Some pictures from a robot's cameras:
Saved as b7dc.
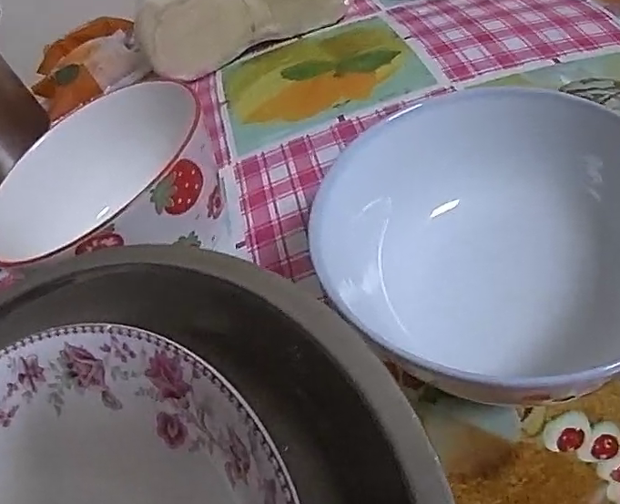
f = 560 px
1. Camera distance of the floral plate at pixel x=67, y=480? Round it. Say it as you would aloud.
Sixteen centimetres.
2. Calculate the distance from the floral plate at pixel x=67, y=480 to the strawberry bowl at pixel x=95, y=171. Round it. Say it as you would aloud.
Seventeen centimetres.
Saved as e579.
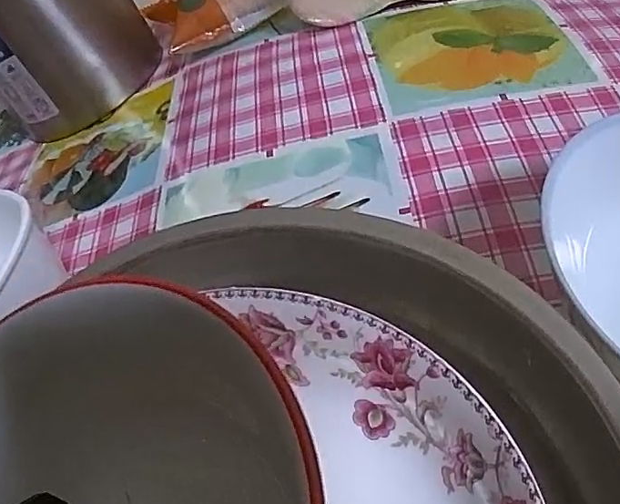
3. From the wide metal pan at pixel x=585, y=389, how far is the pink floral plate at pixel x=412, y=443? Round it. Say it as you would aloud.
Four centimetres.
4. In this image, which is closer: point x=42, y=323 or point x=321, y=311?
Point x=42, y=323.
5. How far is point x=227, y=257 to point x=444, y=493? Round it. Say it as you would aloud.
Nine centimetres.
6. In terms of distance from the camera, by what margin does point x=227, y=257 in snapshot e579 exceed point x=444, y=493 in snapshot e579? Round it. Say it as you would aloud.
Five centimetres.
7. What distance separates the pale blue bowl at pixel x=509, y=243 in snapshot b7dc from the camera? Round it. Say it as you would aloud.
Eighteen centimetres.
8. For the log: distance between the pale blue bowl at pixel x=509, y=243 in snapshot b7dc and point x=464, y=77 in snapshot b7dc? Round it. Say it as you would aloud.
Fourteen centimetres.
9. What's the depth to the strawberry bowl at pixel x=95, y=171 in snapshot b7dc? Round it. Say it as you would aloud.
Twenty-eight centimetres.
